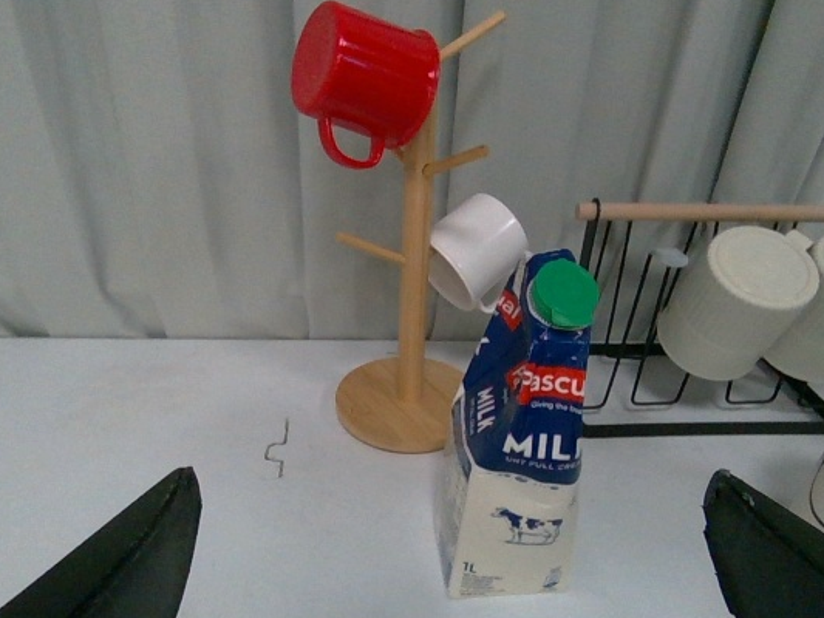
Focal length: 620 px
False or true: from the camera, it is false that the red mug is left of the cap at [565, 292]? Answer: False.
Moving rightward in the image from the red mug, is the gripper heading toward or away from the cap at [565, 292]? Answer: Toward.
Making a collage where they overlap and the real depth order is kept, which of the cup or the cap at [565, 292] goes behind? Answer: The cup.
